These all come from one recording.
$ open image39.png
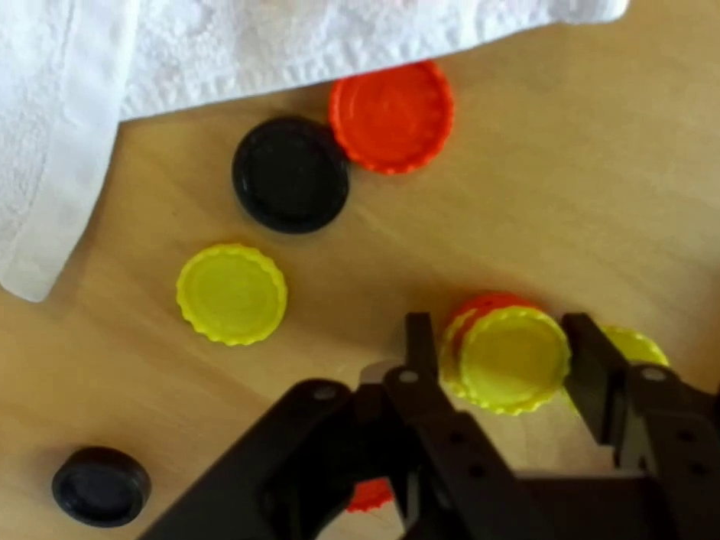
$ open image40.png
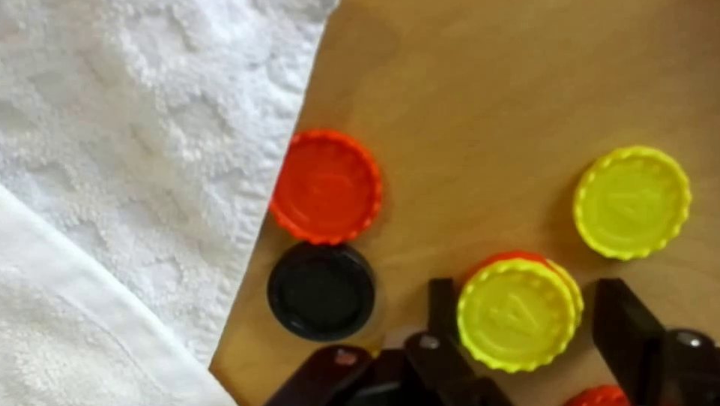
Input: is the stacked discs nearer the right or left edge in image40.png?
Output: right
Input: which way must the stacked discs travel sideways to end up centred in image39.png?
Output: left
